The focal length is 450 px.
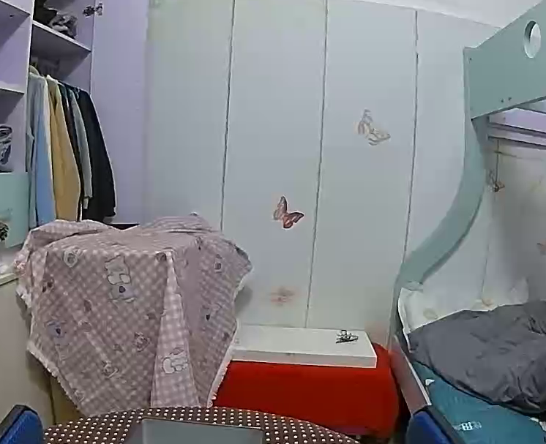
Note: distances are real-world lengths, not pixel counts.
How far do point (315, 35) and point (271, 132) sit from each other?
0.47 metres

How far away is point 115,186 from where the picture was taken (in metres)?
1.80

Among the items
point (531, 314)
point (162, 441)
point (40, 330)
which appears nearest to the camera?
point (162, 441)

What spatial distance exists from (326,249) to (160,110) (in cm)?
90.9

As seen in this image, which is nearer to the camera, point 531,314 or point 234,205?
point 531,314

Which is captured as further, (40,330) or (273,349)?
(273,349)

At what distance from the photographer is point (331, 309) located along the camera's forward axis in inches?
75.07

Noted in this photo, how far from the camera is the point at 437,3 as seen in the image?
1760mm

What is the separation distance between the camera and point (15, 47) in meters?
1.27

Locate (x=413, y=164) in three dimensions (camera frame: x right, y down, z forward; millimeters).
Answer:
(591, -248, 1829)

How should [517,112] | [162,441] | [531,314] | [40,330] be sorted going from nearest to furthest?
[162,441] → [40,330] → [531,314] → [517,112]

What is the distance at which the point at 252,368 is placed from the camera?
1.58 meters

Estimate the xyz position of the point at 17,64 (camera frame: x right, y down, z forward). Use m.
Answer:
(-0.828, -0.558, 1.276)

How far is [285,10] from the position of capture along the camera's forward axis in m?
1.79

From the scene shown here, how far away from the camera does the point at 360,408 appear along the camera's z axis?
1574 mm

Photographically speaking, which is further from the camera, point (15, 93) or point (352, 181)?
point (352, 181)

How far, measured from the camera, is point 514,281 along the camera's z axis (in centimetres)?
182.8

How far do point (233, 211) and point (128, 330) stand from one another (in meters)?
0.82

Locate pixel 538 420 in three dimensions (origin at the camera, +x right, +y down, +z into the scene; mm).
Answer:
(784, 529, 1046)

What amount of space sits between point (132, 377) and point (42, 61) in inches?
52.95

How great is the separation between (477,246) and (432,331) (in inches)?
20.71

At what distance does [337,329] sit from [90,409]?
1.09 m

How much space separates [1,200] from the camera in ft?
3.87
